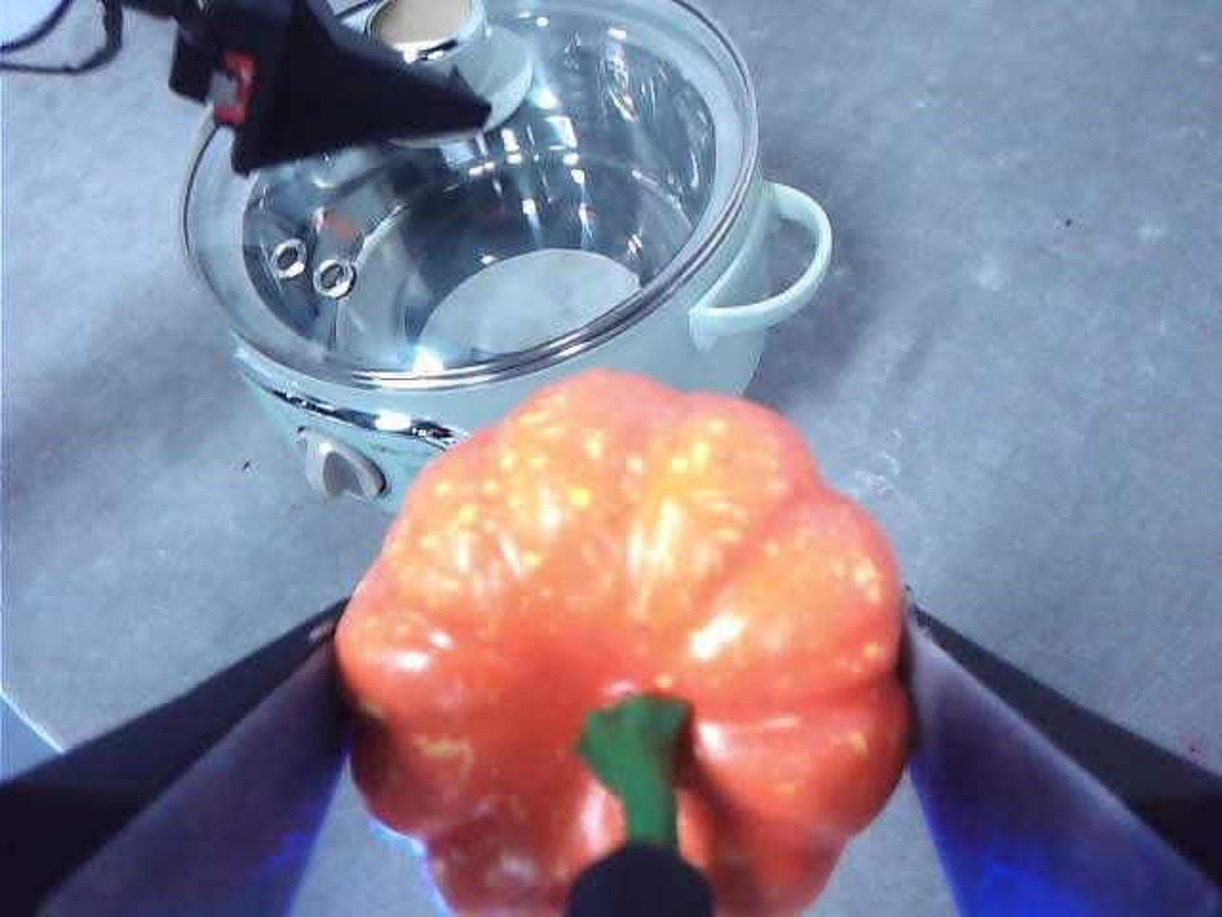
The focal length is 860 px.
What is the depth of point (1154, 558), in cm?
37.4
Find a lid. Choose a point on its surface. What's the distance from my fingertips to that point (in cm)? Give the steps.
Where the fingertips would meet: pixel (625, 621), depth: about 13.4 cm
Lid: pixel (405, 266), depth: about 47.2 cm
Ahead = object depth - fingertip depth = 47.2 - 13.4 = 33.8 cm
Right of the fingertips: about -12.1 cm
Down from the fingertips: about -12.9 cm
Total distance = sqrt(ahead^2 + right^2 + down^2) = sqrt(33.8^2 + (-12.1)^2 + (-12.9)^2) = 38.1 cm
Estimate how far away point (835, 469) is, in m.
0.417
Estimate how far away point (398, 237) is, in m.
0.470
